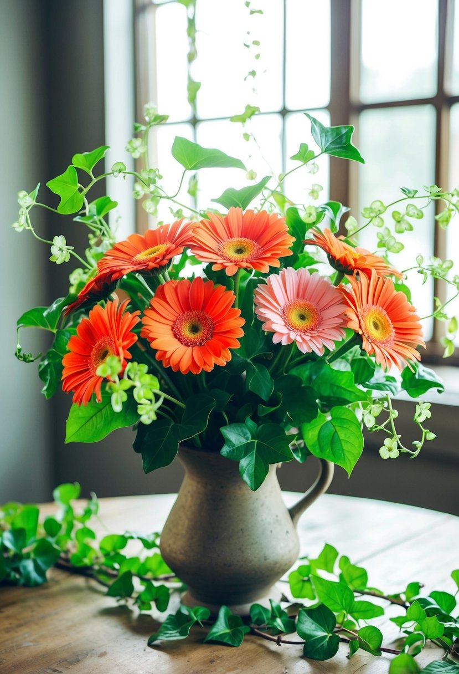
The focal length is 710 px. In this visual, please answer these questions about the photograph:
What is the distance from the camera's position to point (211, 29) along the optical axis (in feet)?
7.49

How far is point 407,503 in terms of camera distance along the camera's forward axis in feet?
5.97

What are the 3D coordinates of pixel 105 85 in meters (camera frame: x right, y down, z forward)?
(-0.41, -0.83, 2.33)

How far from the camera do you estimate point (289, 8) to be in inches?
81.1

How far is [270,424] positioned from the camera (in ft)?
2.24

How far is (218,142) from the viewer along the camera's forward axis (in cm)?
233

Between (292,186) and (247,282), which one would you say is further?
(292,186)

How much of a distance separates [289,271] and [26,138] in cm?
195

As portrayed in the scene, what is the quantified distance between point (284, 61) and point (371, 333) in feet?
5.46

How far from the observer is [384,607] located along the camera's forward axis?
85 cm

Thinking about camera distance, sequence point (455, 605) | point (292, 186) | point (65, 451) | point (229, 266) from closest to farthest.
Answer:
point (229, 266) < point (455, 605) < point (292, 186) < point (65, 451)

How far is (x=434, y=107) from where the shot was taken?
6.07 feet

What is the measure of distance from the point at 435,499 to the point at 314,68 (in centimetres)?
125

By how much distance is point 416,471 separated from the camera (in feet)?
5.85

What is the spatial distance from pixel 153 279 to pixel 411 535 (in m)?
0.66

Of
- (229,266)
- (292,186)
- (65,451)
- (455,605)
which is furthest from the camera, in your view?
(65,451)

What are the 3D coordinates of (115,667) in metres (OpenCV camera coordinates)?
(-0.11, 0.33, 0.71)

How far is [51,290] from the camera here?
8.21 ft

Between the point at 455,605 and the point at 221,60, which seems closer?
the point at 455,605

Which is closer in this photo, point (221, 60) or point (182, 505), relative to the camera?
point (182, 505)

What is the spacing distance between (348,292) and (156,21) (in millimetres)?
2077

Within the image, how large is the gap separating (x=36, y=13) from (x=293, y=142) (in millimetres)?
1011

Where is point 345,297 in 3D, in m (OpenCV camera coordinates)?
(0.11, -0.04, 0.65)
